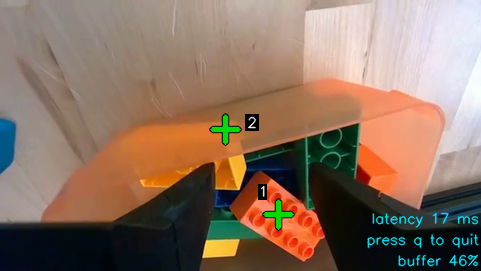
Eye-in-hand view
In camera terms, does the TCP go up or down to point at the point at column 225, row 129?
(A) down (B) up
(B) up
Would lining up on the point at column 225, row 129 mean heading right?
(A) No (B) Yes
(A) No
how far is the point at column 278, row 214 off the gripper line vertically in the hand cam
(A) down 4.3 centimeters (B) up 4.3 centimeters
(A) down 4.3 centimeters
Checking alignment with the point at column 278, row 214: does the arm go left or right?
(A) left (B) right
(B) right
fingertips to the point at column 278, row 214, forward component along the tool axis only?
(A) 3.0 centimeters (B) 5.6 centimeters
(A) 3.0 centimeters
